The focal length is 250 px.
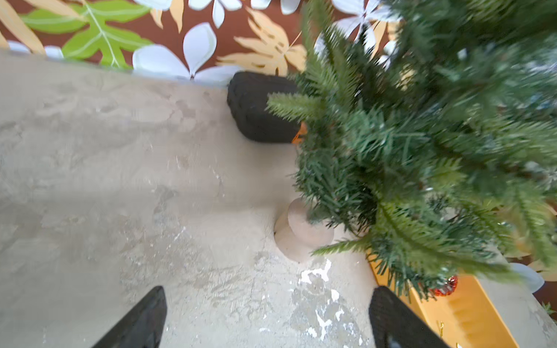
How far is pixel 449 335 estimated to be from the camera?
1.349ft

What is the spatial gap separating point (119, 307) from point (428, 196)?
0.957 feet

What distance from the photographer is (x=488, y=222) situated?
21.5cm

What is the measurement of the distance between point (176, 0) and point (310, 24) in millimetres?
327

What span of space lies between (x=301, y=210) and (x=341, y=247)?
0.169 meters

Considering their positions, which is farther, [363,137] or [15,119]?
[15,119]

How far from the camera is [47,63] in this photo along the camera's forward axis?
377mm

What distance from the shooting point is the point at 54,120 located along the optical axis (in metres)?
0.330

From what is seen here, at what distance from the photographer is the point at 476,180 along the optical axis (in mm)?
168

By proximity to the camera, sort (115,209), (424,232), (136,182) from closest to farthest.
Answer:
(424,232)
(115,209)
(136,182)

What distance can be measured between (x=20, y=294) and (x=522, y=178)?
412mm

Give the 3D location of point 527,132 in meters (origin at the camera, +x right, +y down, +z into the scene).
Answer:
(0.170, -0.027, 0.173)

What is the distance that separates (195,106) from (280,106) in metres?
0.307

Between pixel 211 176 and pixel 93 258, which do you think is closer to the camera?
pixel 93 258

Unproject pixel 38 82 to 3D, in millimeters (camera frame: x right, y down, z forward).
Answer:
(-359, -128, 350)

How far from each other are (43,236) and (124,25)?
1.139ft

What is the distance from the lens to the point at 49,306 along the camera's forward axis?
0.229 metres

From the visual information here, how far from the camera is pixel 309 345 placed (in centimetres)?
31.3

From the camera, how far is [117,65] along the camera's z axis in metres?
0.462

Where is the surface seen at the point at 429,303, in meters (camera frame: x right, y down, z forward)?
(0.251, 0.202, 0.431)

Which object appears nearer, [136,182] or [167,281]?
[167,281]

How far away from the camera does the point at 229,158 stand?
42.8cm

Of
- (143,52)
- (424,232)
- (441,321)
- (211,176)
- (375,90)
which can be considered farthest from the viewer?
(143,52)
